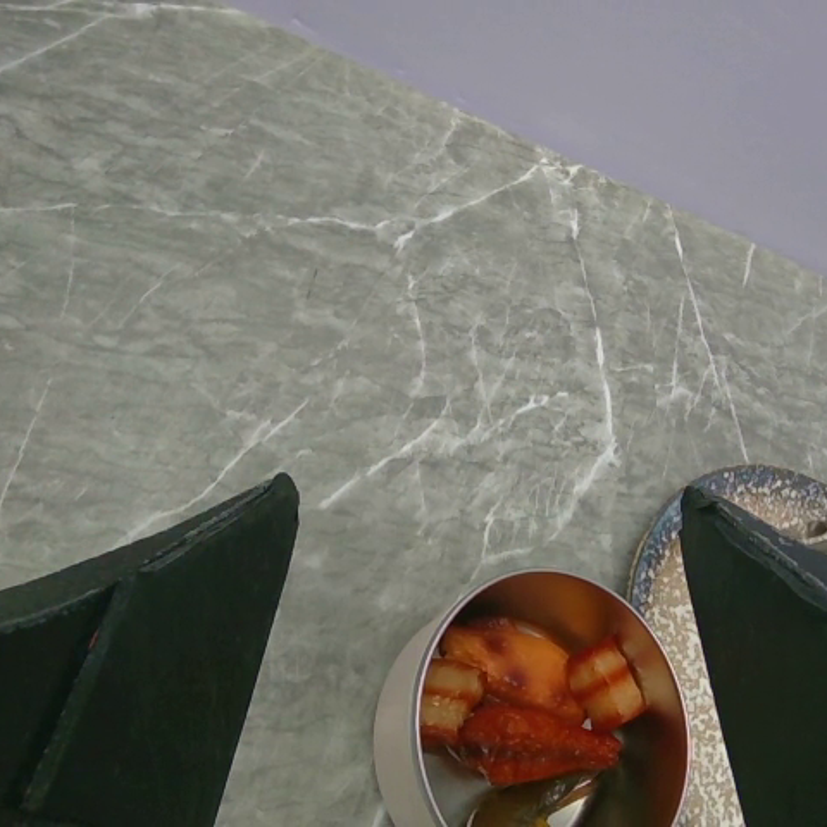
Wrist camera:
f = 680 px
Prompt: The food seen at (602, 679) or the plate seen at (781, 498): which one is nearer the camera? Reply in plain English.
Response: Out of the food seen at (602, 679) and the plate seen at (781, 498), closest to the camera is the food.

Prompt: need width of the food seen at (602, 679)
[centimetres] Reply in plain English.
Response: The breadth of the food seen at (602, 679) is about 2.5 cm.

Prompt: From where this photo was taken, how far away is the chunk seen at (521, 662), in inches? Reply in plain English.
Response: The chunk seen at (521, 662) is at a depth of 11.5 in.

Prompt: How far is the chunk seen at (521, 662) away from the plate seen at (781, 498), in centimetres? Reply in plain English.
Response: The Euclidean distance from the chunk seen at (521, 662) to the plate seen at (781, 498) measures 22.7 cm.

